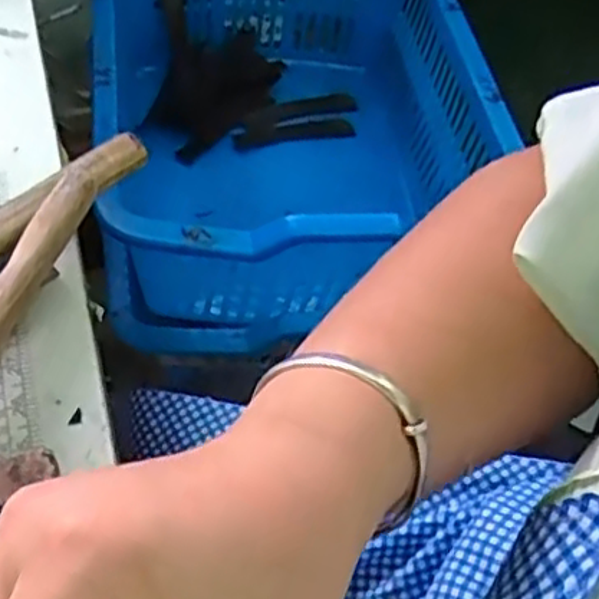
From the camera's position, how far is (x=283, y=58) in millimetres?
1133

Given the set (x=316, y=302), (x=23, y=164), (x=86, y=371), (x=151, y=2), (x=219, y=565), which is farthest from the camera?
(x=151, y=2)

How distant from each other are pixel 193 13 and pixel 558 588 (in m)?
0.94

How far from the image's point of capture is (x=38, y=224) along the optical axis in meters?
0.45

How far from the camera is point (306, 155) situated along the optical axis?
41.24 inches

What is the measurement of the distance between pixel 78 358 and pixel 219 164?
0.56m

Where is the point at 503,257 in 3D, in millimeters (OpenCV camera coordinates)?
(66, -13, 285)

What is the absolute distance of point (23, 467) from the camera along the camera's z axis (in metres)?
0.39

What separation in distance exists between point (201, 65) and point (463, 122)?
32.5cm

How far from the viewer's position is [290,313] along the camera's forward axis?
0.79 m

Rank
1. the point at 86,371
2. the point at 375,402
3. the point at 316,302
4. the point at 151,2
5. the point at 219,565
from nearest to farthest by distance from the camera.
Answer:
the point at 219,565 < the point at 375,402 < the point at 86,371 < the point at 316,302 < the point at 151,2

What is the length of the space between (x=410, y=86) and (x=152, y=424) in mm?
662

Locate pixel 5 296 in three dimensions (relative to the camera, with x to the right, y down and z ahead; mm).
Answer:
(-152, -1, 429)

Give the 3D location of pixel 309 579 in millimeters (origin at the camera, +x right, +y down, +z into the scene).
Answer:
(2, 62, 186)

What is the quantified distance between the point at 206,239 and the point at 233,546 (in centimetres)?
52.8

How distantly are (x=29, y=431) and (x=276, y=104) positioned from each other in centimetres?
70.9

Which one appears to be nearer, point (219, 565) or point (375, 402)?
point (219, 565)

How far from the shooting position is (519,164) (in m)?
0.34

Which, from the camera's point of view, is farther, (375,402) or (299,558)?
(375,402)

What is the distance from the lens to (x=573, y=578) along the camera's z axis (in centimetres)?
24.1

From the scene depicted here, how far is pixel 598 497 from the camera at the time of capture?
25.0 cm

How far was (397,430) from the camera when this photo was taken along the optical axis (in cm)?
23.5
